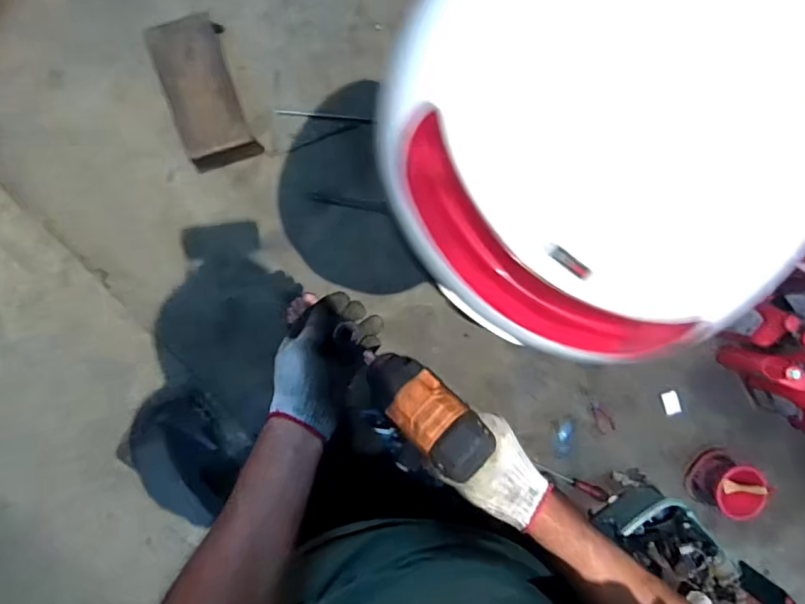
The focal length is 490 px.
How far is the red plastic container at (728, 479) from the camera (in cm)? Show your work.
Edges: (688, 464), (766, 506)
Actual span ≈ 26.4 cm
Span in pixels = √((766 - 688)² + (506 - 464)²) = 89 px
Depth = focal length · actual span / span in pixels = 490 · 26.4 / 89 = 145.3 cm
